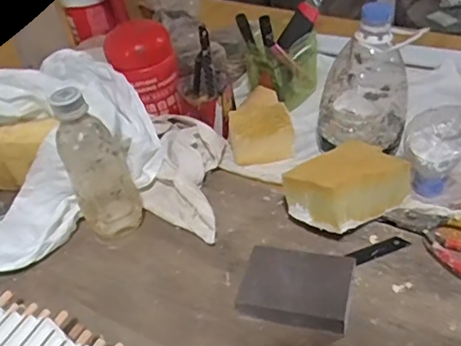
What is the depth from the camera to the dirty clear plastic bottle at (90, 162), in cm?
54.2
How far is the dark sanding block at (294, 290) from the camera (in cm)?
49.4
